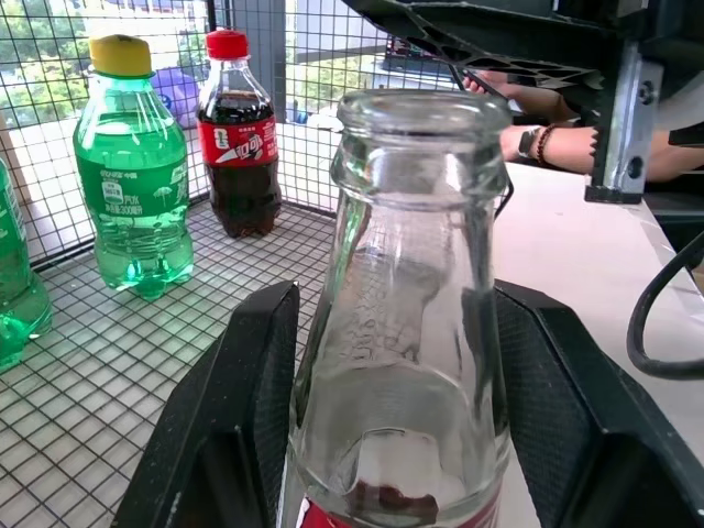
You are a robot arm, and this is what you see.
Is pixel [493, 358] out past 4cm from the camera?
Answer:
Yes
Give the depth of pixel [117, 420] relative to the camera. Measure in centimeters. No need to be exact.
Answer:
It's 21cm away.
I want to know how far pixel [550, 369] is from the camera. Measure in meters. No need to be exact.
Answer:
About 0.07m from the camera.
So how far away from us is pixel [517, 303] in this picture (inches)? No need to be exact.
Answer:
Around 3in.
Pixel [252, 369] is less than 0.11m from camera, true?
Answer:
Yes
